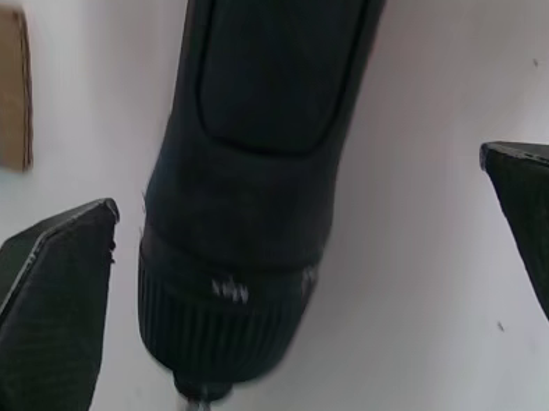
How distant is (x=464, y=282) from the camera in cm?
12.0

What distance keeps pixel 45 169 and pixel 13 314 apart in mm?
81

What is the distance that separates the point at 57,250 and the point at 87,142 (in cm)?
5.7

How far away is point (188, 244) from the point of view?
0.10 meters

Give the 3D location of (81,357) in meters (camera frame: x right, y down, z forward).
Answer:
(-0.030, 0.024, 0.087)

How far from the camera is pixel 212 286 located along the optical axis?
10.2 cm

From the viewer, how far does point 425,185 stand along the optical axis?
0.374ft

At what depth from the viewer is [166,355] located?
112 millimetres

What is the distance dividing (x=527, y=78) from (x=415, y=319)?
0.186 feet

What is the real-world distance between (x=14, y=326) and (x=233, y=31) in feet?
0.18

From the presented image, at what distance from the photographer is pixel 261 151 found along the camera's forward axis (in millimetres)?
97

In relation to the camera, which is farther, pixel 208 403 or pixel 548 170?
pixel 208 403

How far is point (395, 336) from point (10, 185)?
10.6cm

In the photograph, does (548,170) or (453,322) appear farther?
(453,322)

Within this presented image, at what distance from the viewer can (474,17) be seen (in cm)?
10.2

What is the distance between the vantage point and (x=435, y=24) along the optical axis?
104 millimetres

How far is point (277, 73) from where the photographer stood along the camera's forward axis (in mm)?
90

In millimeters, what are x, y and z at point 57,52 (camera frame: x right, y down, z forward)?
(-52, -37, 126)

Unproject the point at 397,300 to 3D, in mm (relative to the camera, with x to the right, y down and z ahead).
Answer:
(27, 21, 125)

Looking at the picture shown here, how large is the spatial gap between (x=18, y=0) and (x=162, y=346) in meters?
0.09
